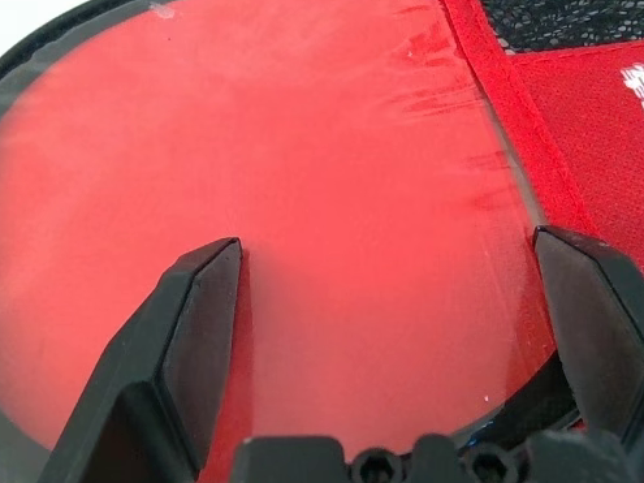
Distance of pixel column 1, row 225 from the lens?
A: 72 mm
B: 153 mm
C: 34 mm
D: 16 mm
B
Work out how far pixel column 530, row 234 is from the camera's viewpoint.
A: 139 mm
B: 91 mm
A
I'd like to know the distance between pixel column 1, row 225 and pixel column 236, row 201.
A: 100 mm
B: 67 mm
B
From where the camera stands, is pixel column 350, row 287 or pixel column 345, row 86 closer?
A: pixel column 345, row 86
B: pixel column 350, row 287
B
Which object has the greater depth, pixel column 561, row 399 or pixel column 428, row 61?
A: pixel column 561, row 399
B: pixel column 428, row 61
B
